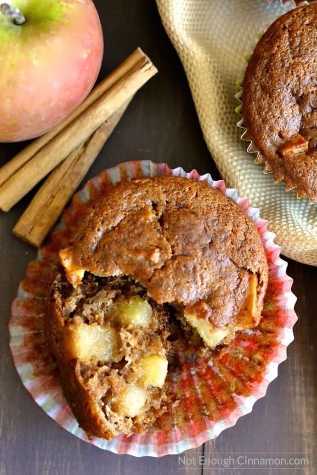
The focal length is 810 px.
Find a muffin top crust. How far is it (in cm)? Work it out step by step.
Position in the image: (173, 245)
Endpoints: (81, 221), (267, 272)
Size in pixels = √((267 - 81)² + (272 - 221)²) = 193 px
Physical size ≈ 7.0 cm
Distance = focal length × physical size / size in pixels = 810 × 7.0 / 193 = 29.4 cm
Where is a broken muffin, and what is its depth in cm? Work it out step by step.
Position in the image: (146, 292)
Endpoints: (75, 415), (214, 189)
Size in pixels = √((214 - 75)² + (415 - 189)²) = 265 px
Physical size ≈ 9.6 cm
Distance = focal length × physical size / size in pixels = 810 × 9.6 / 265 = 29.3 cm
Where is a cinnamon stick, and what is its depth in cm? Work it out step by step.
Position in the image: (62, 186)
Endpoints: (23, 239), (128, 101)
Size in pixels = √((128 - 23)² + (239 - 101)²) = 173 px
Physical size ≈ 7.2 cm
Distance = focal length × physical size / size in pixels = 810 × 7.2 / 173 = 33.7 cm
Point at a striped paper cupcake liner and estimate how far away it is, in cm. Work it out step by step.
Position in the image: (187, 375)
Endpoints: (16, 298), (277, 373)
Size in pixels = √((277 - 16)² + (373 - 298)²) = 272 px
Physical size ≈ 10.6 cm
Distance = focal length × physical size / size in pixels = 810 × 10.6 / 272 = 31.6 cm
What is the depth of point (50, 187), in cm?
33.7
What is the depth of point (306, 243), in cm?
32.9
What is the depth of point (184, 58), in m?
0.340
